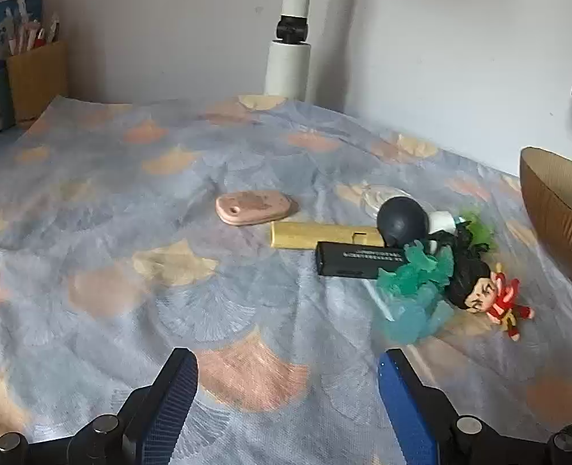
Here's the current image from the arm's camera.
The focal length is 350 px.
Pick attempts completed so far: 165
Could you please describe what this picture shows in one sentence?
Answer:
A group of small, colourful objects lies on a table covered with a blue-grey spotted cloth, with dark gripper fingers visible at the bottom edge.
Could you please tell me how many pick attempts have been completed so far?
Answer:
So far, 165 pick attempts have been completed.
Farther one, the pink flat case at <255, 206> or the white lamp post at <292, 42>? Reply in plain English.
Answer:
The white lamp post is farther.
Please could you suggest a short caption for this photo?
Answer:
Small colourful objects gathered on a spotted cloth.
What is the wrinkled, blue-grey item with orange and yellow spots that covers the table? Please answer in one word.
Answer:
Tablecloth
